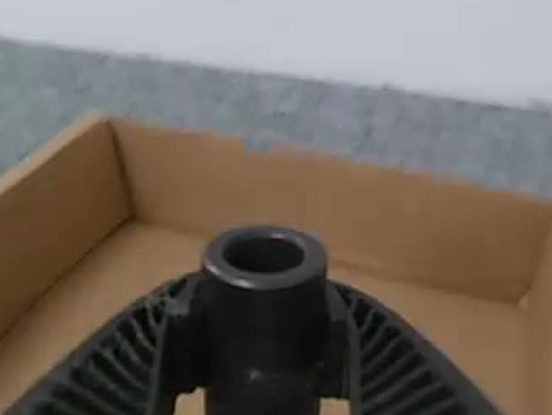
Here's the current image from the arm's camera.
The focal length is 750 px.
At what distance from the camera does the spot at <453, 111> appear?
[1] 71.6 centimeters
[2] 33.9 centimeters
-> 2
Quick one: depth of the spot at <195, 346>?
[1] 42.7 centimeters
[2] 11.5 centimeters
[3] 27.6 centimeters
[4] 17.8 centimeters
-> 2
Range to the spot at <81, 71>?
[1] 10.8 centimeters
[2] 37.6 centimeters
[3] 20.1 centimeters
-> 2
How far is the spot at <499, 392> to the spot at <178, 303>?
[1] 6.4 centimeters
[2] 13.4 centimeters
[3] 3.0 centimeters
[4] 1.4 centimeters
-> 2
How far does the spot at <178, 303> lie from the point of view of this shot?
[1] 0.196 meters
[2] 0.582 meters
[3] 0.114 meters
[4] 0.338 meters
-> 3
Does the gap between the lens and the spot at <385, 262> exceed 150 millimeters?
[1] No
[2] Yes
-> 2
